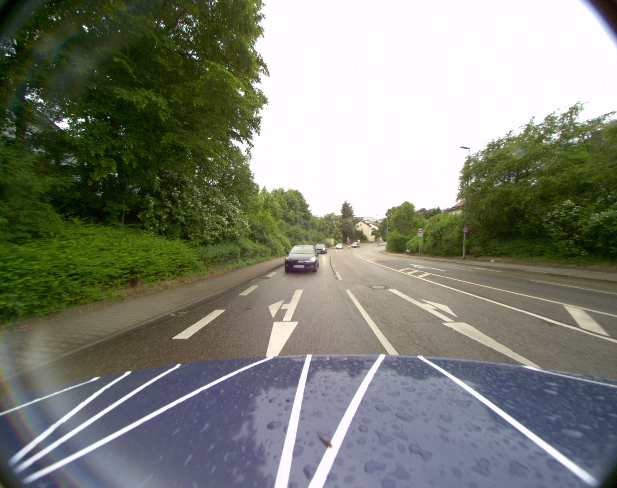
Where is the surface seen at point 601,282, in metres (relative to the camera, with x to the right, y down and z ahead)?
(12.31, 1.52, 9.14)

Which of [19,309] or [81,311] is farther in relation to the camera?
[81,311]

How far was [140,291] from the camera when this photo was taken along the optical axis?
6.10m

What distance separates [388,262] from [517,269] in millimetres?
7710

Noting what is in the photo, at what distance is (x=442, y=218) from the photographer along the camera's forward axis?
28.7 metres

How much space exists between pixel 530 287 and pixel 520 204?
9306mm

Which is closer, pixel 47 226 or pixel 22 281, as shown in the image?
pixel 22 281

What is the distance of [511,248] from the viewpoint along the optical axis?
15883 millimetres

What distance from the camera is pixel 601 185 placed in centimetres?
1219

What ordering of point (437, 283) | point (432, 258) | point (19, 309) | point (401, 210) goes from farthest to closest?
point (401, 210) → point (432, 258) → point (437, 283) → point (19, 309)

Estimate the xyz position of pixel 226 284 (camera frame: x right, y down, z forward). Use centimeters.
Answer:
(-323, 147, 841)

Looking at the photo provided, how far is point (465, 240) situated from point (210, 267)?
2094 cm

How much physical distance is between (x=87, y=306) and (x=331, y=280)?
7555 mm

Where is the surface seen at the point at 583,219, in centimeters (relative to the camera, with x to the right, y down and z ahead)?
(1397, -140, 1107)

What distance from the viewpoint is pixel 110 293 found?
561 centimetres

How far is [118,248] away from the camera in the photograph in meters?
6.01

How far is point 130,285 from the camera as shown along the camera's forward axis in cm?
623

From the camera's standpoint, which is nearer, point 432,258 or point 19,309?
point 19,309

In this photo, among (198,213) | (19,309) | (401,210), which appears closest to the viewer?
(19,309)

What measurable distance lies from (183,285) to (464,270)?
1461 cm

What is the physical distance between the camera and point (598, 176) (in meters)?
10.3

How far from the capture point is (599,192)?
37.4 ft

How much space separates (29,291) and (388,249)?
180 ft
